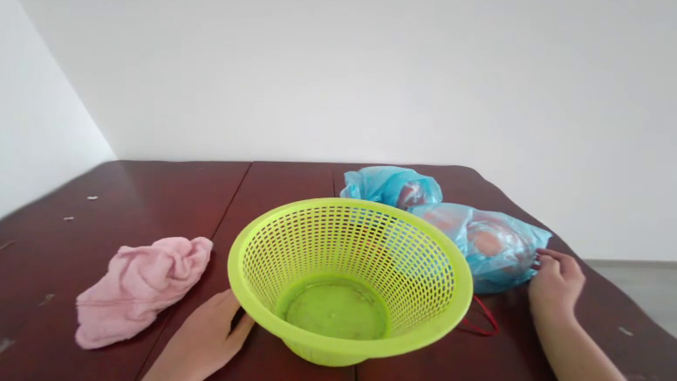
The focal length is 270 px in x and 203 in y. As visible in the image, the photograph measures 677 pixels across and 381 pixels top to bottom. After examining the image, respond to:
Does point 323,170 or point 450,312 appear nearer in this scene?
point 450,312

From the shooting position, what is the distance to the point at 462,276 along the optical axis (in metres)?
0.286

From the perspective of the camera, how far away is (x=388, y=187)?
65.2 cm

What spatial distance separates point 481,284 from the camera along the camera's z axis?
0.510 metres

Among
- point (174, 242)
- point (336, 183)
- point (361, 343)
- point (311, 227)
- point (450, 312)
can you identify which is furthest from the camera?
point (336, 183)

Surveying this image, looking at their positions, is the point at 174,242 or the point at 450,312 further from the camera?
the point at 174,242

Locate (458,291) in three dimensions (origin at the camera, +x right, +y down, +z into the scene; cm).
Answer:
(11.4, 12.9, 26.4)

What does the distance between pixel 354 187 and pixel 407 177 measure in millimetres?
131

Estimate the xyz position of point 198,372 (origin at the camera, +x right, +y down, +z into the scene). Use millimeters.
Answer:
(-171, 296, 304)

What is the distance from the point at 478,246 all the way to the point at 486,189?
0.493 meters

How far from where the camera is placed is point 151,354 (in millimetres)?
344

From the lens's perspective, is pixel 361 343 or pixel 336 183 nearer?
pixel 361 343

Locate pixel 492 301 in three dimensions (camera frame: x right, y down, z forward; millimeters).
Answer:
(314, 302, 568)

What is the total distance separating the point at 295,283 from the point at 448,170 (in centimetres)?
83.9

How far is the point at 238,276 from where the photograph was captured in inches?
9.94

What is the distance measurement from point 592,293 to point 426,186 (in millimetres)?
400

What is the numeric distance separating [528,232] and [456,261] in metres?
0.362

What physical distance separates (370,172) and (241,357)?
573 millimetres

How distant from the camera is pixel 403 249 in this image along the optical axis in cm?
39.7

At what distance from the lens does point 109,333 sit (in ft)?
1.134

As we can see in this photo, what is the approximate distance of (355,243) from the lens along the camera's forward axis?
443 millimetres

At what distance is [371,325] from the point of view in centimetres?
42.0

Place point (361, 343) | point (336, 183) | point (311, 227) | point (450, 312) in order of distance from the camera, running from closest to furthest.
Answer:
point (361, 343) < point (450, 312) < point (311, 227) < point (336, 183)
